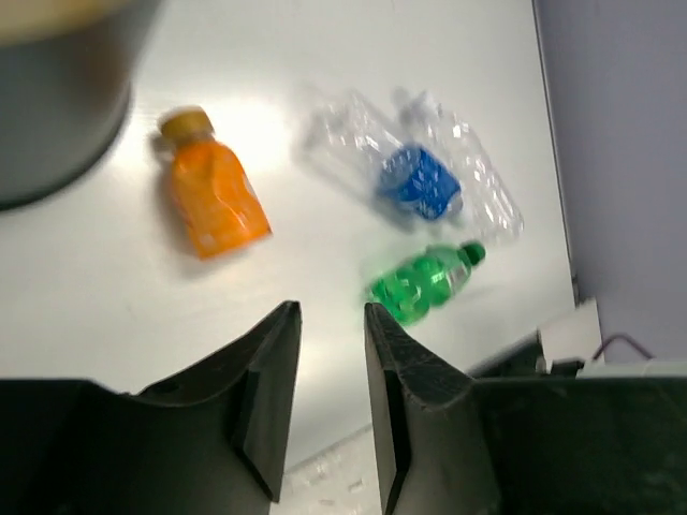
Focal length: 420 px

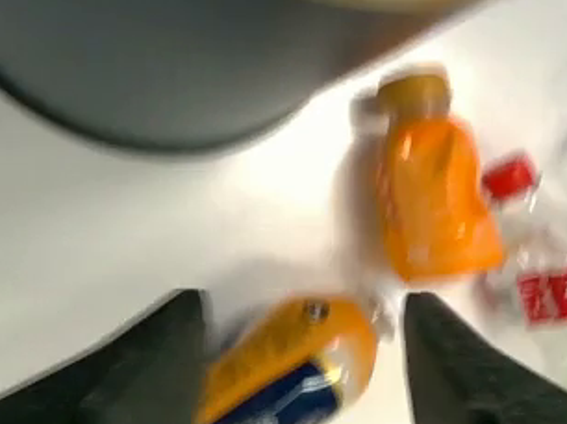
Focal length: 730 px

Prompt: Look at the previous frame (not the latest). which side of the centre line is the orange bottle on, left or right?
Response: Left.

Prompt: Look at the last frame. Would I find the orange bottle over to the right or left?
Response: Right.

